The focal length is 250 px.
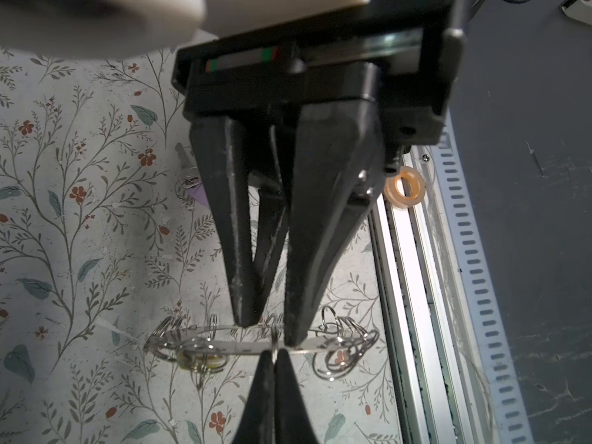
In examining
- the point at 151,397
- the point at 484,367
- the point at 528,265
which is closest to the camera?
the point at 151,397

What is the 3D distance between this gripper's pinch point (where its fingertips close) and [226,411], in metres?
0.187

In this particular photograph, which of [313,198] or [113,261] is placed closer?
[313,198]

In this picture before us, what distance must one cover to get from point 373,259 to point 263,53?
25.3 cm

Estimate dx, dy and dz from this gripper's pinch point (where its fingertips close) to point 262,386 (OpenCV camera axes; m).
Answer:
(0.000, -0.005, -0.020)

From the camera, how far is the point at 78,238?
0.230 m

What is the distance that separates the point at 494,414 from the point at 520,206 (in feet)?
0.777

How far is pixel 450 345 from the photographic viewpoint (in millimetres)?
298

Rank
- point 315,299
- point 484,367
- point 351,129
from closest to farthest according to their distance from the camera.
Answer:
1. point 351,129
2. point 315,299
3. point 484,367

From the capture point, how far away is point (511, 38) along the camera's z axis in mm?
426

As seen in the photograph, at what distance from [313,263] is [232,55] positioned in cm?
7.8

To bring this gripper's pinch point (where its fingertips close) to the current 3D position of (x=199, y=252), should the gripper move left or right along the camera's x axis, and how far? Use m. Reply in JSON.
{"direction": "left", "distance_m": 0.092}

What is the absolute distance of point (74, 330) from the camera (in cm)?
21.3

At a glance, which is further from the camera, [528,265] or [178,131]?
[528,265]

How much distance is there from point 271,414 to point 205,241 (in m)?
0.213

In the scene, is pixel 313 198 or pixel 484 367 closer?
pixel 313 198

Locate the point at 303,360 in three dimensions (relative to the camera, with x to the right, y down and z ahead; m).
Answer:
(0.006, 0.131, 0.256)

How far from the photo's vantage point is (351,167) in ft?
0.254

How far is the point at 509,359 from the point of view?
307mm

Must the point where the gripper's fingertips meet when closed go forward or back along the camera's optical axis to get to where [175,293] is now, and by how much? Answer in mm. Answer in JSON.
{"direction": "forward", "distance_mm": 146}

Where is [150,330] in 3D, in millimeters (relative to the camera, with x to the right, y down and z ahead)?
(-140, 98, 228)

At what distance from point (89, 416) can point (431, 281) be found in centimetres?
36.8

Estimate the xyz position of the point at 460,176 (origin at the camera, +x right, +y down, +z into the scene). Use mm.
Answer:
(212, -55, 347)

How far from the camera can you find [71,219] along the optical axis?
9.11 inches

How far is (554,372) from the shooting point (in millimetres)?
315

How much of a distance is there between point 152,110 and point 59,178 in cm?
11.8

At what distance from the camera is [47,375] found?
20.2cm
